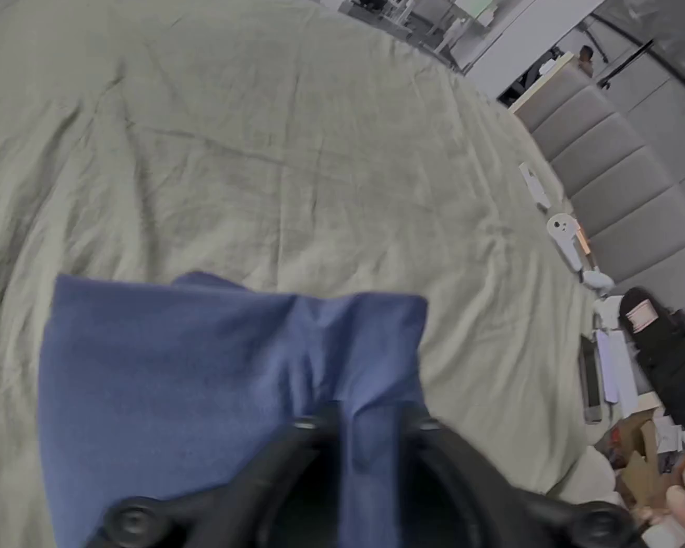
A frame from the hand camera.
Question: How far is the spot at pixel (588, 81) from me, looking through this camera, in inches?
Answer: 25.1 in.

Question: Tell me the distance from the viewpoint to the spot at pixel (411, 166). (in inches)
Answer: 14.7 in.

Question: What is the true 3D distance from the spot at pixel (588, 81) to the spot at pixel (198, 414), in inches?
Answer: 50.4 in.

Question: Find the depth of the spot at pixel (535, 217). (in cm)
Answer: 52.5 cm.

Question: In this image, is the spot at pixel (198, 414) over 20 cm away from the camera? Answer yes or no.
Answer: No.

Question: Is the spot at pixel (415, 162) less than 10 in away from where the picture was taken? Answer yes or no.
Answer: No.

